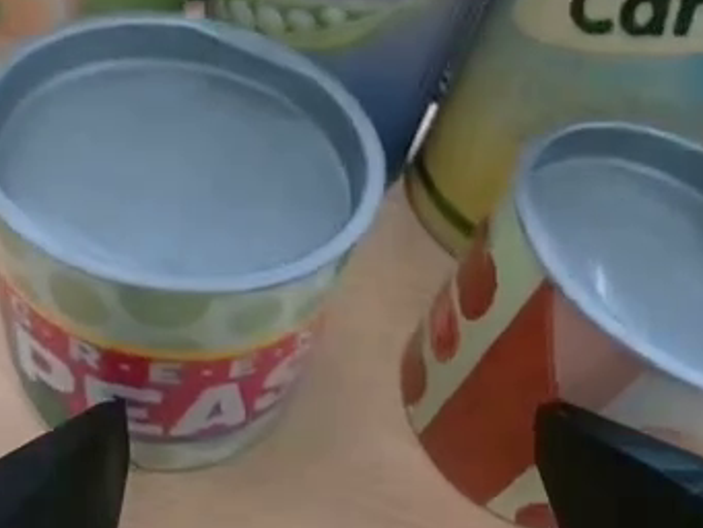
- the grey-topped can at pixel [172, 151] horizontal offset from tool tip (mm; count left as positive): 28
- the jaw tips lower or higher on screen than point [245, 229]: lower
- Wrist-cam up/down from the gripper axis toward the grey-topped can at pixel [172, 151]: up
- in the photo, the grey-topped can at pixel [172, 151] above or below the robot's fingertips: above
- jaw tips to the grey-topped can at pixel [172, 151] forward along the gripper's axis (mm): 12
